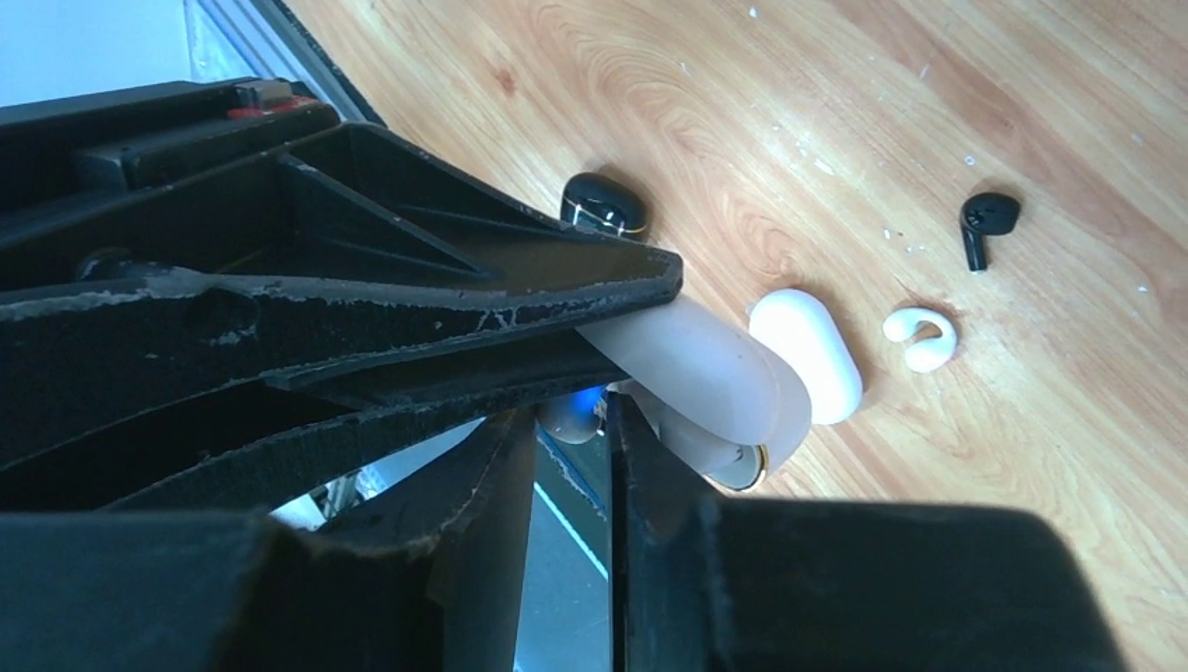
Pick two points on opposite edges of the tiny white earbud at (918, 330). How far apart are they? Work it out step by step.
Actual size ≈ 2.7 cm
Endpoints: (903, 310), (944, 363)
Size in the image = √((944 − 903)² + (363 − 310)²) = 67 px
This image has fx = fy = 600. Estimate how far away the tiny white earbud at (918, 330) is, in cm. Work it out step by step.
Depth = focal length × actual size / size in the image = 600 × 2.7 / 67 = 24.2 cm
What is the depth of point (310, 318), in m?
0.089
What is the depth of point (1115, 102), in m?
0.185
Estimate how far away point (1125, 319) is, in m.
0.206
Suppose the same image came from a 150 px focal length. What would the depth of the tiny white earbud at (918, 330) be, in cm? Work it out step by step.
Depth = focal length × actual size / size in the image = 150 × 2.7 / 67 = 6.0 cm
